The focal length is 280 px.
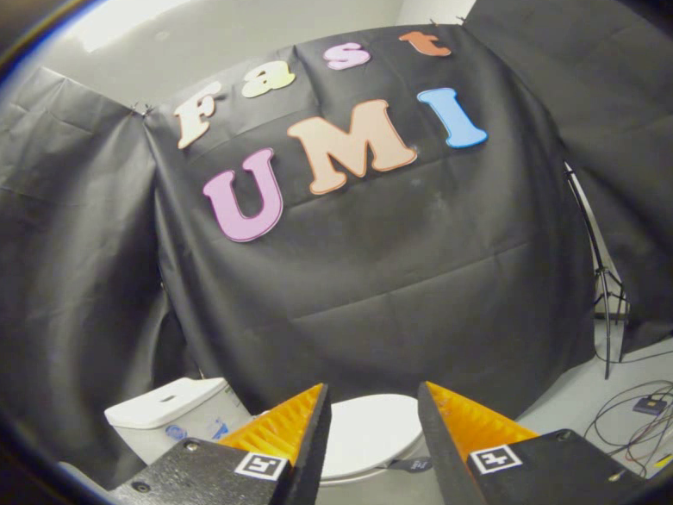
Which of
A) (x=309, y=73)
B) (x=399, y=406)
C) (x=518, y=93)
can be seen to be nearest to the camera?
(x=399, y=406)

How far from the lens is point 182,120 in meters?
1.05

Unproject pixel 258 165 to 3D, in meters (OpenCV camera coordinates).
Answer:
(-0.277, -0.341, 0.885)

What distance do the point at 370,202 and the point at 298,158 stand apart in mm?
304

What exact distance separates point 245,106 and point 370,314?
105.2cm

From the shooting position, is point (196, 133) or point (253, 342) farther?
point (196, 133)

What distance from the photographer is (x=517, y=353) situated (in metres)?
0.63

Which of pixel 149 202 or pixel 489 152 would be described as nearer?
pixel 489 152

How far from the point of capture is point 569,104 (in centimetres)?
56.5

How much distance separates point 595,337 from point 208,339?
1.38 metres

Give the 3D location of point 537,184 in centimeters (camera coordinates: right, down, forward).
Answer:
(61.1, -25.3, 67.3)

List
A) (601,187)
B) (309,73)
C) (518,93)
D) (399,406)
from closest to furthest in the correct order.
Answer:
(399,406), (601,187), (518,93), (309,73)

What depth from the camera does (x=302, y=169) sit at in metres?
0.84

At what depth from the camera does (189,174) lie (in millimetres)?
959

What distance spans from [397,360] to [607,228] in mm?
868

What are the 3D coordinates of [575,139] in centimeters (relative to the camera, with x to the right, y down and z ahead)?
(79.7, -47.5, 60.6)

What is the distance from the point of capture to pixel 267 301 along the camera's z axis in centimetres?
79.3

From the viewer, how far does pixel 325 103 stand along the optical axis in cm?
88.3

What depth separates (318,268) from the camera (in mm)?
778

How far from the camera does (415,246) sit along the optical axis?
73.1 cm

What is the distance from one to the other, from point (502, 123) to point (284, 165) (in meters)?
0.75

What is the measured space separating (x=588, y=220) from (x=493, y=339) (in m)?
0.61

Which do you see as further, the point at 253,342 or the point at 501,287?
the point at 253,342
